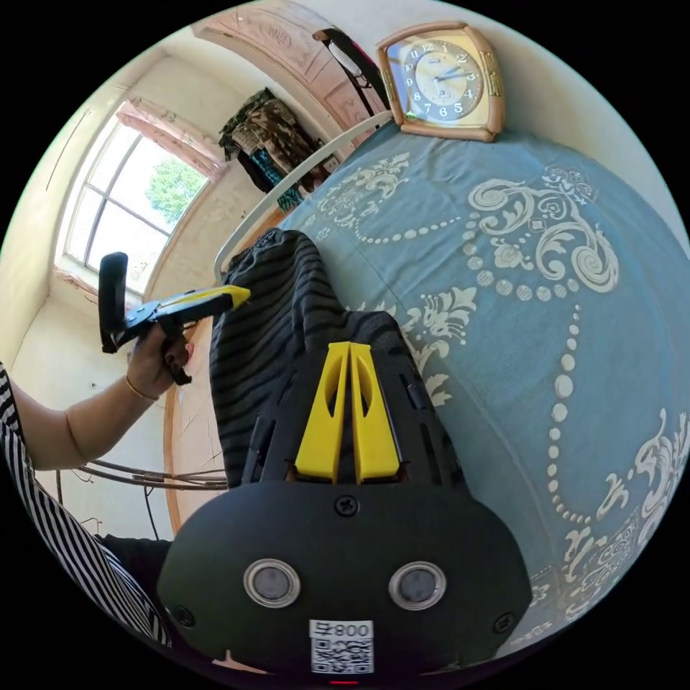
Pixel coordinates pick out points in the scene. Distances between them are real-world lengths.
The spot at (x=346, y=206) is how far from the spot at (x=254, y=235)? Answer in a sentence.

In the real scene, the spot at (x=254, y=235) and the spot at (x=346, y=206) are separated by 2257 millimetres, point to point.

The pants at pixel (x=273, y=316) are how far from the spot at (x=198, y=484)? Answer in a sentence.

In the real scene, the spot at (x=198, y=484) and the pants at pixel (x=273, y=316) are separated by 1220 millimetres, point to point.

The spot at (x=355, y=209) is how far from the spot at (x=307, y=179)? Answer in a sentence.

In the real scene, the spot at (x=307, y=179) and the spot at (x=355, y=209) are separated by 1368 millimetres, point to point.

The spot at (x=391, y=250) is how far from the spot at (x=469, y=349)? Answer in a sentence.

In the real scene, the spot at (x=469, y=349) and the spot at (x=391, y=250) are separated by 161 millimetres, point to point.

